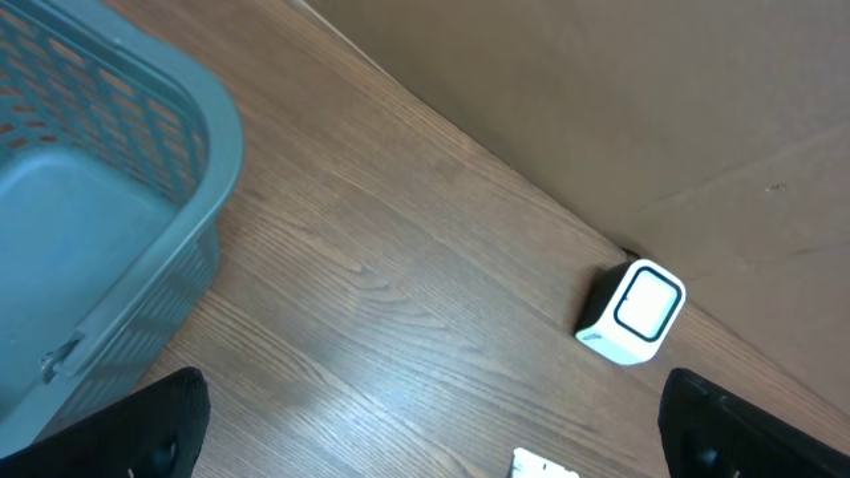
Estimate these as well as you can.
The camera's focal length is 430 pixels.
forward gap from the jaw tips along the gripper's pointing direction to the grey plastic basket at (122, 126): 11.1 inches
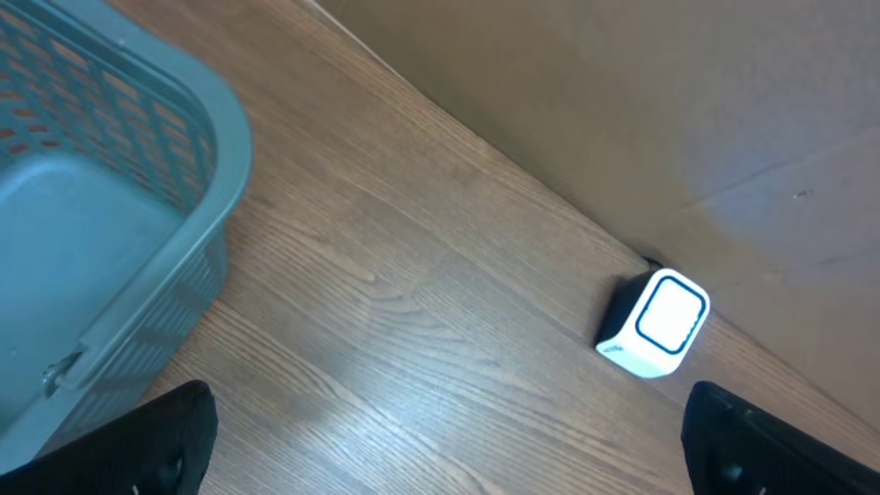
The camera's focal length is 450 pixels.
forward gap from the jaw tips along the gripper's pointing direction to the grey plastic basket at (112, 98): 9.7 inches
